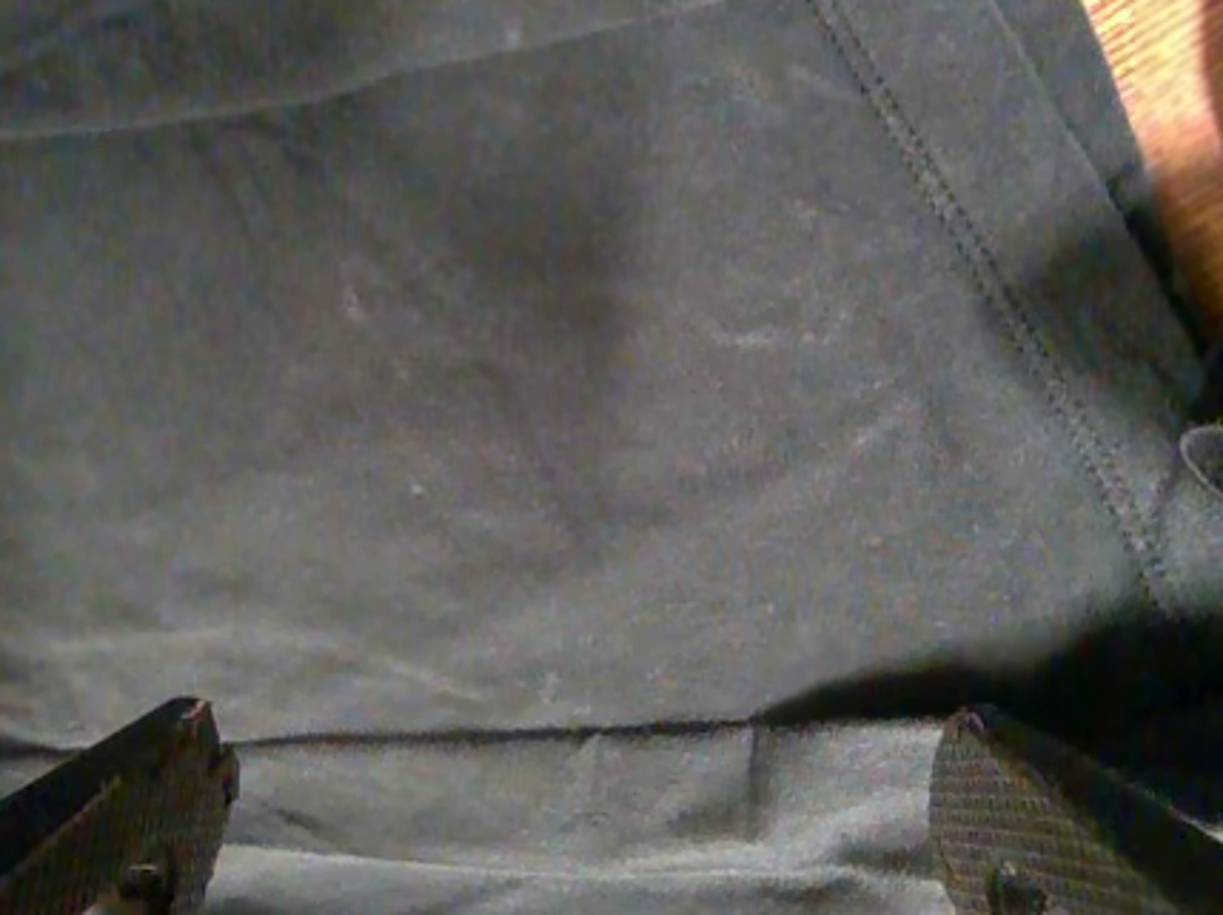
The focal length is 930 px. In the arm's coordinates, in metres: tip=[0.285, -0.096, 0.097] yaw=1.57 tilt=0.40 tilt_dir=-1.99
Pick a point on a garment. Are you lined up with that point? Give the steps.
Garment: at (431, 329)
Going straight down, the gripper lands at: (765, 461)
Gap right in the image ≈ -0.077 m
Gap up in the image ≈ 0.021 m
Image right, in the arm's axes = (cos(yaw), sin(yaw)) = (cos(1.57), sin(1.57)) = (0.001, 1.000)
Image up, in the arm's axes = (-sin(yaw), cos(yaw)) = (-1.000, 0.001)
Move = gap right × image right + gap up × image up = -0.077 × (0.001, 1.000) + 0.021 × (-1.000, 0.001) = (-0.021, -0.077) m
Target = tip + move = (0.285, -0.096) + (-0.021, -0.077) = (0.264, -0.173) m
Distance to move = √((-0.021)² + (-0.077)²) = 0.080 m
Lined up (within 0.02 m)? 0.080 ≥ 0.02, so no
